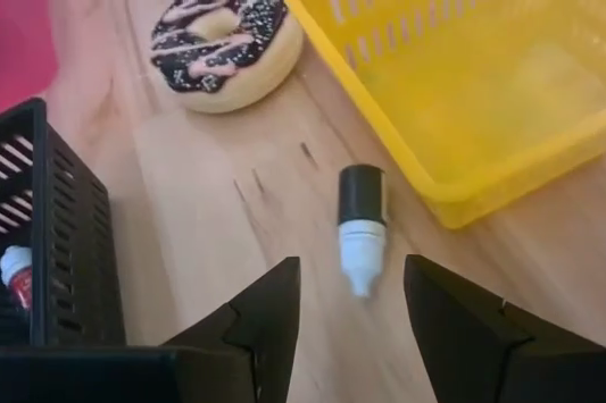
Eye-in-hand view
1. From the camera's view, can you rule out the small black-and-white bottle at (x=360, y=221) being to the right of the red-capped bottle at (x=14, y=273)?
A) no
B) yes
A
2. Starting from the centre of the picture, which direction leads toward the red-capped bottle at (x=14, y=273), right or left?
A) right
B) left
B
